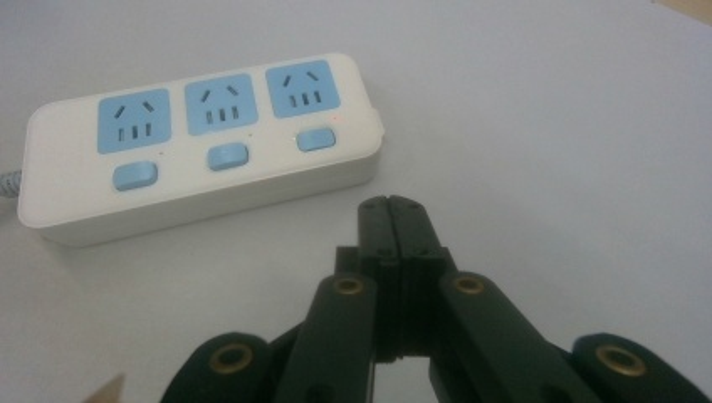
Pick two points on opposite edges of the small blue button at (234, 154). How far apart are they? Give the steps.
Real span: about 1.8 cm
Opposite edges: (209, 161), (248, 151)
Apparent span = sqrt((248 - 209)^2 + (161 - 151)^2) = 40 px
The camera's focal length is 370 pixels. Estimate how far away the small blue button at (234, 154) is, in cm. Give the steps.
Depth = focal length * real span / apparent span = 370 * 1.8 / 40 = 16.6 cm
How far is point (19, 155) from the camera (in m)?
0.201
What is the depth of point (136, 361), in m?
0.160
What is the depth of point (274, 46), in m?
0.240
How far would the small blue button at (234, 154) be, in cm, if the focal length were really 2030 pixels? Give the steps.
Depth = focal length * real span / apparent span = 2030 * 1.8 / 40 = 91.3 cm
